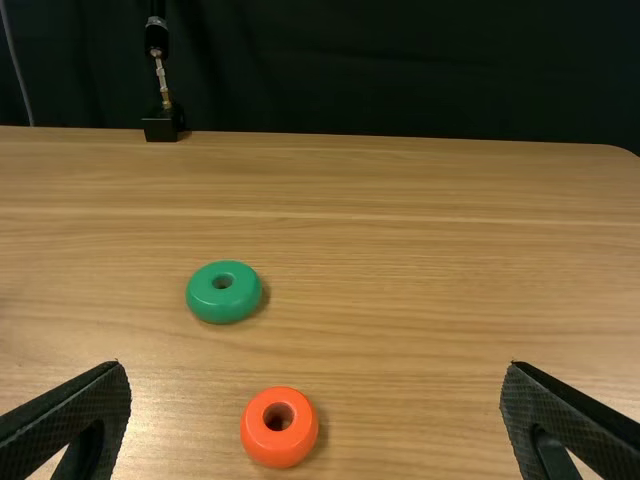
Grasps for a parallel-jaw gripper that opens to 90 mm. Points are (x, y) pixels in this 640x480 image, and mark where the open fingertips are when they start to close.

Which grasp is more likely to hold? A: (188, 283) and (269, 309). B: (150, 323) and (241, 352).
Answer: A

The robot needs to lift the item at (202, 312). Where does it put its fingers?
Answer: [[173, 307], [274, 289]]

